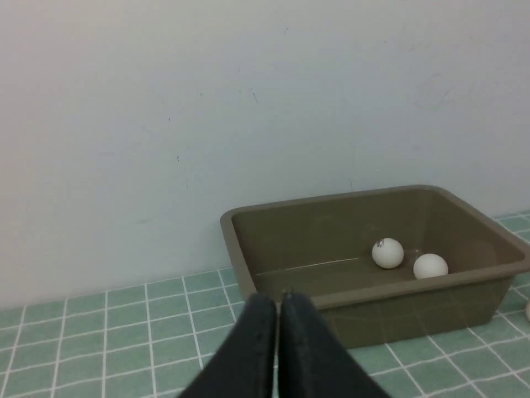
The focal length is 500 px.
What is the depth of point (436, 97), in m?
0.662
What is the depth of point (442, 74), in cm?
64.9
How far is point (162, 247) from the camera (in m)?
0.640
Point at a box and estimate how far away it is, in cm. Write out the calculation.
Pixel: (243, 265)
Opposite edges: (239, 286), (529, 245)
Size in pixels = √((529 - 239)² + (286 - 245)²) = 293 px
Physical size ≈ 30.7 cm
Distance = focal length · physical size / size in pixels = 500 · 30.7 / 293 = 52.4 cm
